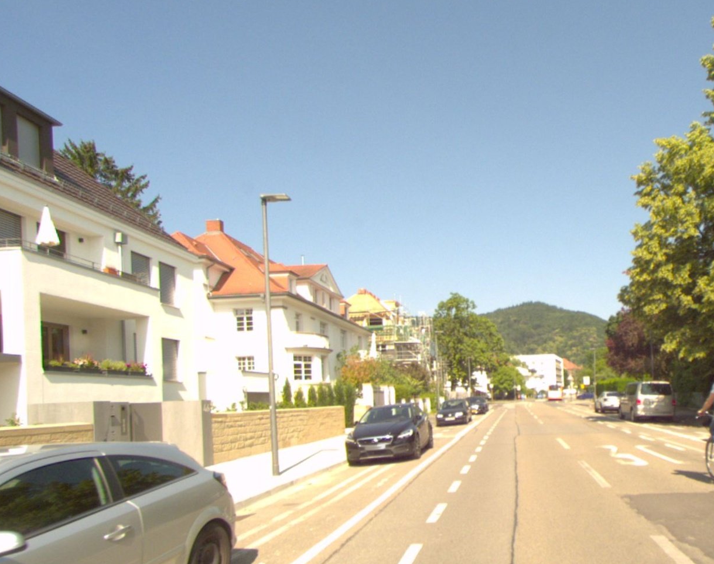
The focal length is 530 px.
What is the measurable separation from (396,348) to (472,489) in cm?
5427

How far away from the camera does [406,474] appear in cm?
1131

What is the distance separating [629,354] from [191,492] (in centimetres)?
4169

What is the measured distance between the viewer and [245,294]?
36.5 metres

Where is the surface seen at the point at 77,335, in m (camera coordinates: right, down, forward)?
(-8.45, 1.97, 20.13)

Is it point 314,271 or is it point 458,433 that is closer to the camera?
point 458,433

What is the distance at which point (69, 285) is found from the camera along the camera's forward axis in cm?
1732

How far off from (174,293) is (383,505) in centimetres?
1806

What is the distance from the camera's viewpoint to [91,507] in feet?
12.7

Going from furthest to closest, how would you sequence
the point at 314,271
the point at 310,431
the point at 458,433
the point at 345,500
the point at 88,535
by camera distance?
the point at 314,271 → the point at 458,433 → the point at 310,431 → the point at 345,500 → the point at 88,535

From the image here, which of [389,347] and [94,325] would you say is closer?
[94,325]

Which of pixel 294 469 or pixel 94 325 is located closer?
pixel 294 469

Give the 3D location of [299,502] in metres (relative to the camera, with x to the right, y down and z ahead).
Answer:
(-0.97, 3.89, 9.48)

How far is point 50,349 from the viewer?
63.4 ft

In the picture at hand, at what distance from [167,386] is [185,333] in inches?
98.1

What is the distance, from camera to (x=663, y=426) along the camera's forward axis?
1899cm

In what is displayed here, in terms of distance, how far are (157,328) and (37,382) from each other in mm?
4924

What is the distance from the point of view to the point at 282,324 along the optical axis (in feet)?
119

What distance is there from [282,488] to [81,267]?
43.1ft

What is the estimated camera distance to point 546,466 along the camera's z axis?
10270 millimetres

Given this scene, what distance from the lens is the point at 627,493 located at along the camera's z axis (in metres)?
6.90

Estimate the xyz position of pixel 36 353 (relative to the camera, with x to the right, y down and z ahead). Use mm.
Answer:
(-7575, 2006, 15866)

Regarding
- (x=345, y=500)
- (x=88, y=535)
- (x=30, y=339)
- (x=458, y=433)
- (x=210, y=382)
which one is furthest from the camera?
(x=210, y=382)
